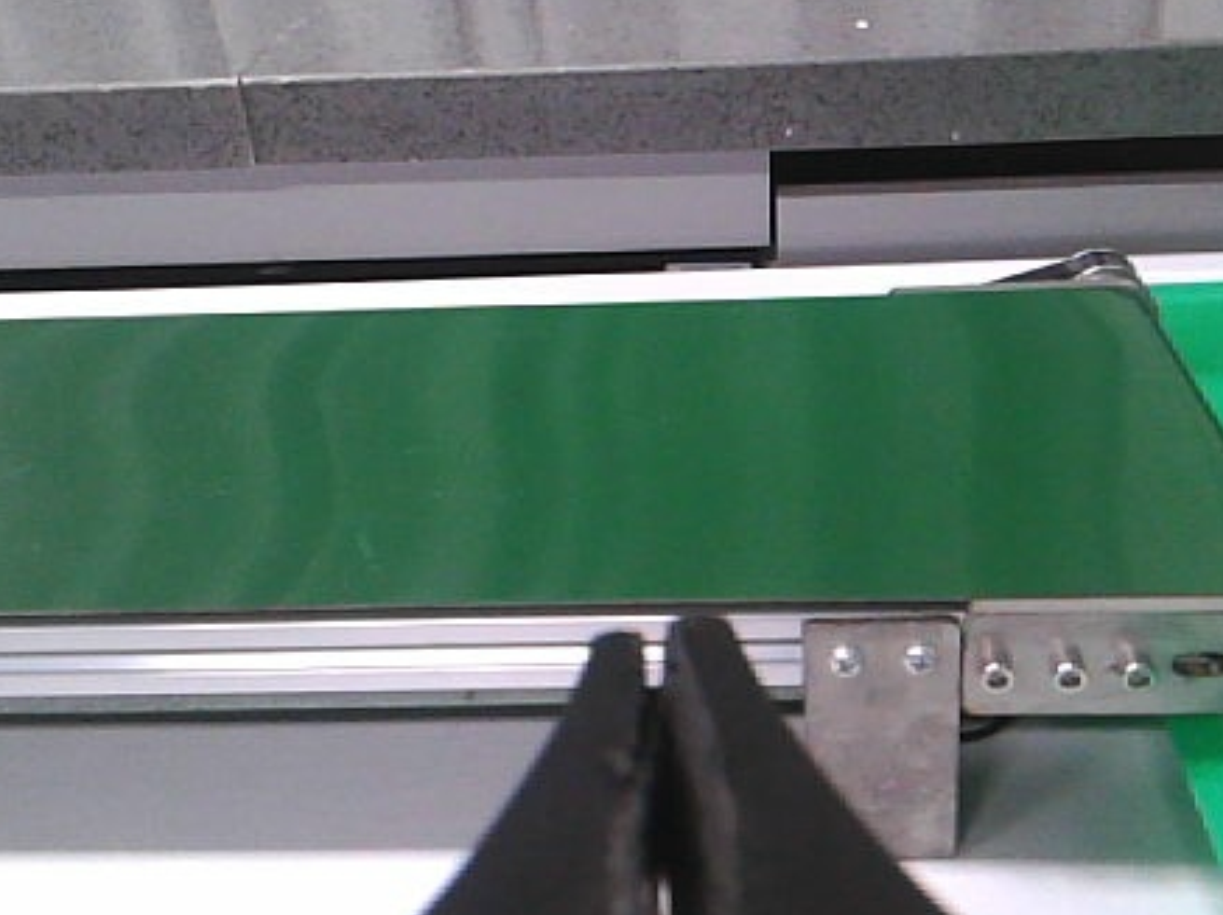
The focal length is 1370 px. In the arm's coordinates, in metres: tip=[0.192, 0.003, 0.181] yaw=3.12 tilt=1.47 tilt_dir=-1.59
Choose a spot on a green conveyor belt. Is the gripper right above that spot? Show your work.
Green conveyor belt: at (465, 454)
Spot straight below the gripper: below the image
Error right in the image ≈ -0.055 m
Error up in the image ≈ 0.220 m
Image right, in the arm's axes = (cos(yaw), sin(yaw)) = (cos(3.12), sin(3.12)) = (-1.000, 0.022)
Image up, in the arm's axes = (-sin(yaw), cos(yaw)) = (-0.022, -1.000)
Move = error right * image right + error up * image up = -0.055 * (-1.000, 0.022) + 0.220 * (-0.022, -1.000) = (0.050, -0.221) m
New position = tip + move = (0.192, 0.003) + (0.050, -0.221) = (0.242, -0.218) m
Distance to move = sqrt(0.050^2 + (-0.221)^2) = 0.227 m
Lined up (within 0.02 m)? 0.227 >= 0.02, so no
